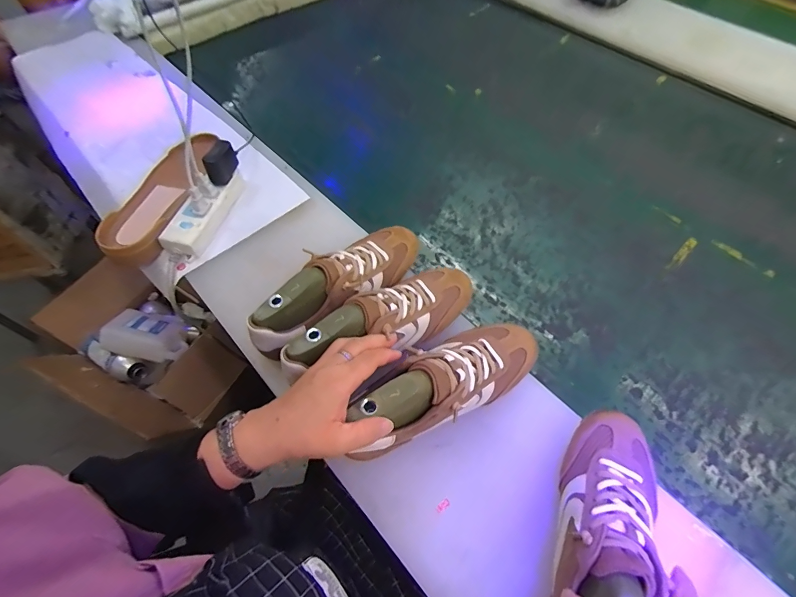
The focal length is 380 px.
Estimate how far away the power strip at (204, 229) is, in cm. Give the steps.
Endpoints: (238, 171), (175, 253)
Physical size ≈ 15.6 cm
Apparent size = √((238 − 175)² + (253 − 171)²) = 103 px
Distance from the camera = focal length × physical size ÷ apparent size = 380 × 15.6 ÷ 103 = 57.6 cm
